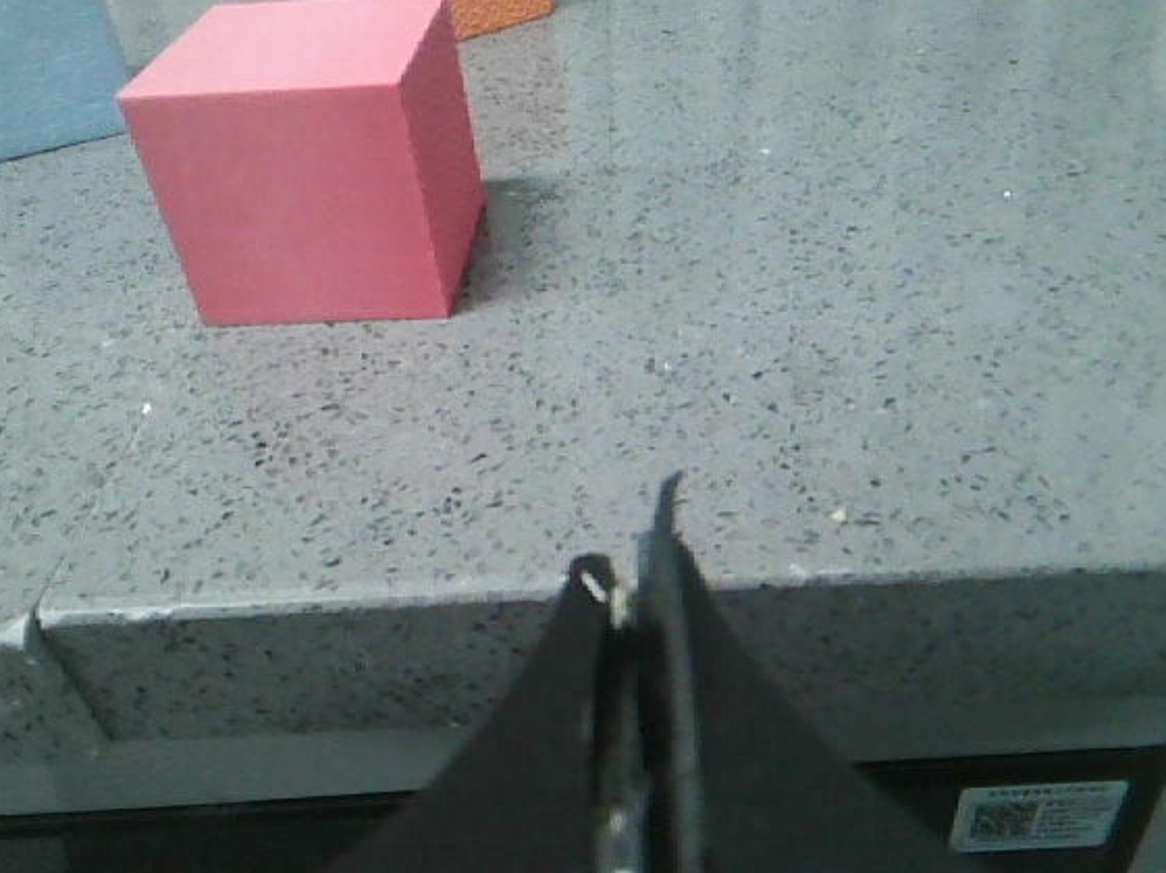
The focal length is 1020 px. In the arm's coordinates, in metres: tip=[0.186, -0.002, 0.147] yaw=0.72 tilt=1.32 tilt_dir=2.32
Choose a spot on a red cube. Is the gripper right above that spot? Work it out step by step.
Red cube: pixel (308, 156)
Spot straight below the gripper: (676, 838)
Gap right in the picture ≈ -0.070 m
Gap up in the picture ≈ 0.131 m
Picture right, in the arm's axes = (cos(yaw), sin(yaw)) = (cos(0.72), sin(0.72)) = (0.752, 0.659)
Picture up, in the arm's axes = (-sin(yaw), cos(yaw)) = (-0.659, 0.752)
Move = gap right × picture right + gap up × picture up = -0.070 × (0.752, 0.659) + 0.131 × (-0.659, 0.752) = (-0.139, 0.052) m
Target = tip + move = (0.186, -0.002) + (-0.139, 0.052) = (0.047, 0.050) m
Distance to move = √((-0.139)² + 0.052²) = 0.148 m
Lined up (within 0.02 m)? 0.148 ≥ 0.02, so no
